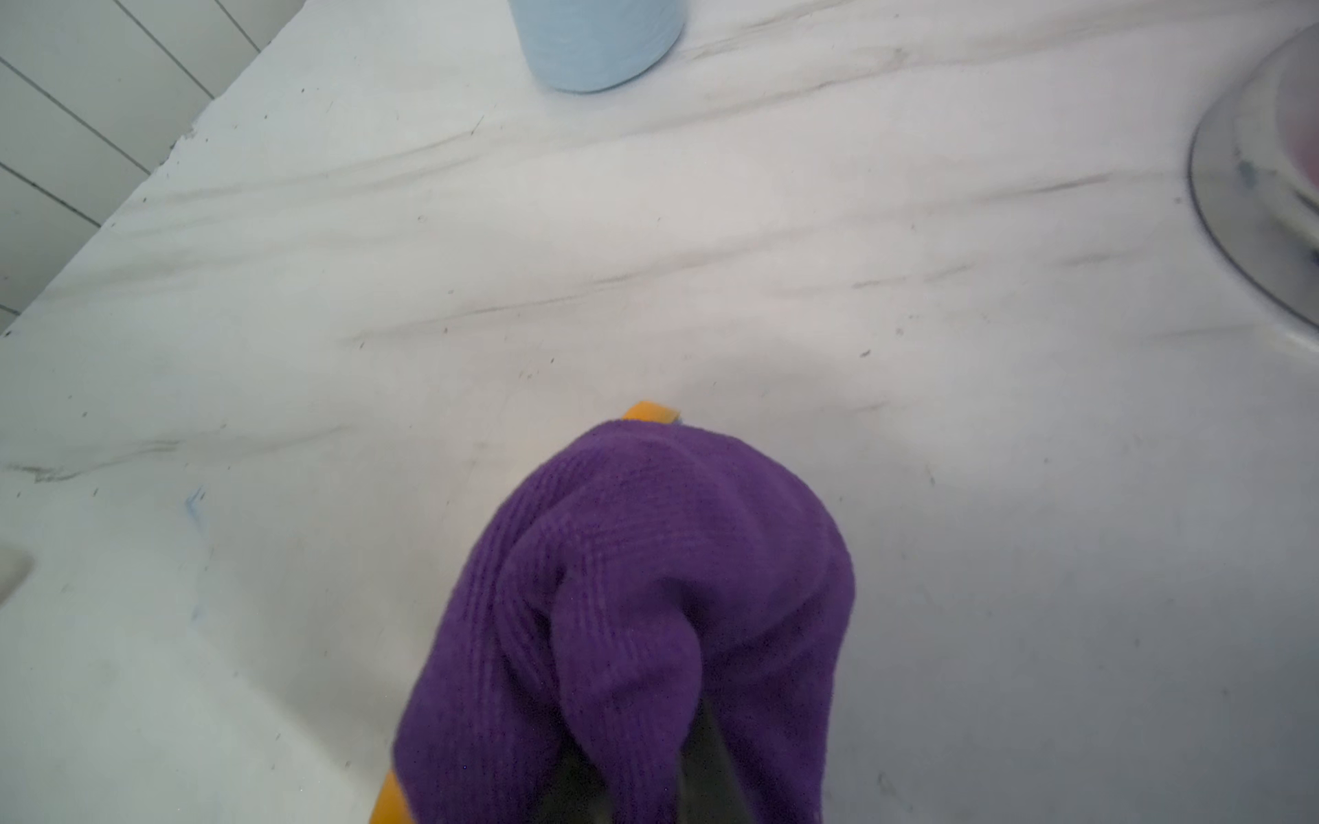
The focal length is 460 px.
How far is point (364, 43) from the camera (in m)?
0.35
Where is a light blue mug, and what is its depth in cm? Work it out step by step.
Location: (595, 42)
Opposite edges: (521, 47), (673, 47)
Size in pixels = 673 - 521 = 152 px
Physical size ~ 8.9 cm
Distance from the camera = focal length * physical size / size in pixels = 460 * 8.9 / 152 = 26.9 cm
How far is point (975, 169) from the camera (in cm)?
20.5
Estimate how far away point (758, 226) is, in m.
0.21
